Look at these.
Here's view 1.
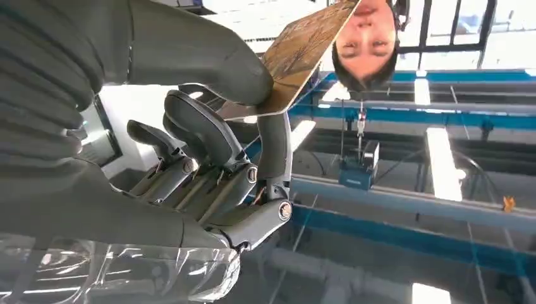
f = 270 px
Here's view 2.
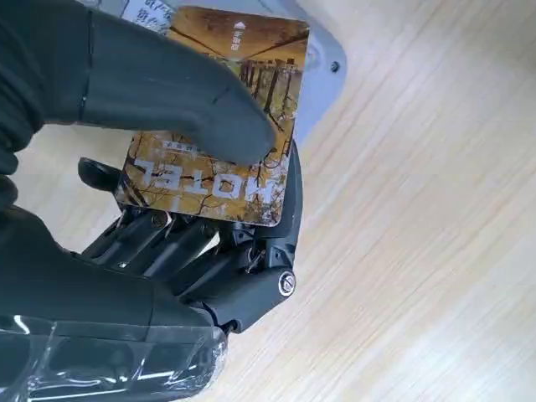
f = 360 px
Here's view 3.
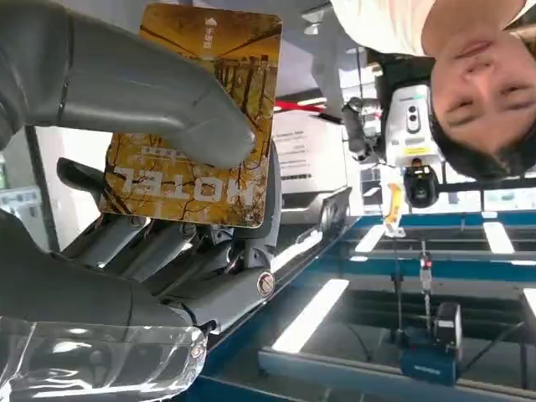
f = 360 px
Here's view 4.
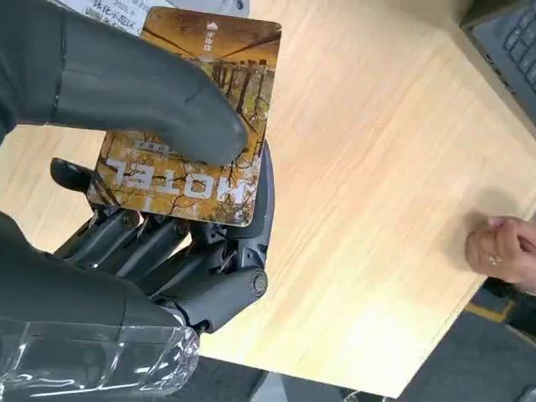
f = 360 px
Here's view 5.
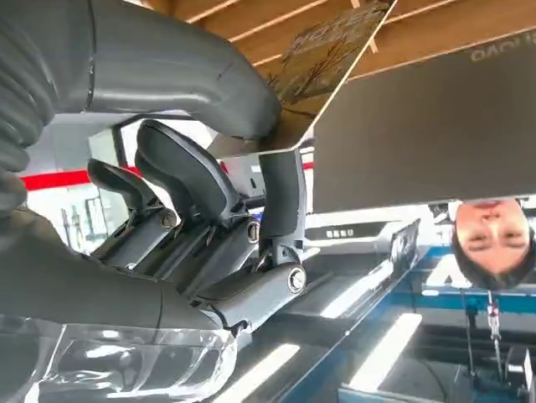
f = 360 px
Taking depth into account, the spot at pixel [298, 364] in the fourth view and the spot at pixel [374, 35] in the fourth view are 32.8 centimeters apart.
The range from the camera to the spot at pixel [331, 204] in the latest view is 35.1 centimeters.
